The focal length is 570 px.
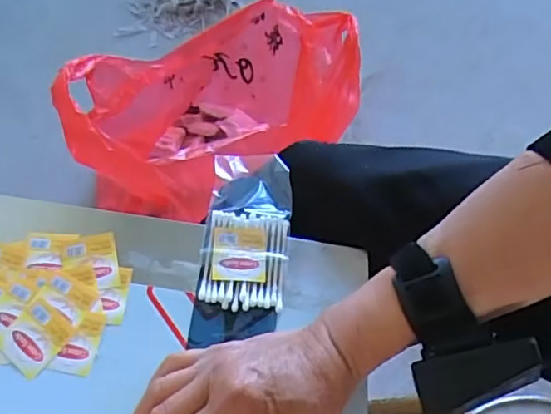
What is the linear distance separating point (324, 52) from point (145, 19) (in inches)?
21.77

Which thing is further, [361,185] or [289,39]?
[289,39]

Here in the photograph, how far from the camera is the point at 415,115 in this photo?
1.223 m

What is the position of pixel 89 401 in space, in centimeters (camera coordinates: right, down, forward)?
(-12.2, 12.8, 36.9)

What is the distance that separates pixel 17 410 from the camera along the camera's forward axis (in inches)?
14.23

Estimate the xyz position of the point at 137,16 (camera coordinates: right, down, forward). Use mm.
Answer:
(-311, -431, 1235)

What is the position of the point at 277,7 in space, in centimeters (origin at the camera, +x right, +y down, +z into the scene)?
(0.4, -30.3, 85.3)

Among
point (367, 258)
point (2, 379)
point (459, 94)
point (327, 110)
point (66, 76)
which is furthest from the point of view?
point (459, 94)

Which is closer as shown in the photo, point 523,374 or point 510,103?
point 523,374

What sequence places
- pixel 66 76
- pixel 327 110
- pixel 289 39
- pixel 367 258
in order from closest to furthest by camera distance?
pixel 367 258, pixel 66 76, pixel 327 110, pixel 289 39

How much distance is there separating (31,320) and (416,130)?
99.7cm

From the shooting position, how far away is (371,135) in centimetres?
119.2

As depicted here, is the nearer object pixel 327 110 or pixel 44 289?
pixel 44 289

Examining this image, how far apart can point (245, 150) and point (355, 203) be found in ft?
1.149

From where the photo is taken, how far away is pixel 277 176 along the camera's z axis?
1.529ft

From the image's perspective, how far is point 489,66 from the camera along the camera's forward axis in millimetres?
1231

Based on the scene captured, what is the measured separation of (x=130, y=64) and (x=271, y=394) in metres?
0.565

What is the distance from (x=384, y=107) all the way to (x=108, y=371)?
0.942 metres

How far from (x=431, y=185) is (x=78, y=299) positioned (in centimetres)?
27.3

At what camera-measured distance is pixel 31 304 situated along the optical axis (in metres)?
0.392

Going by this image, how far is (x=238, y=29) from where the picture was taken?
2.947 ft

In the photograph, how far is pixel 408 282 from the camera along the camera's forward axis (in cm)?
35.2

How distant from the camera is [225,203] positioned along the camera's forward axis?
0.452m
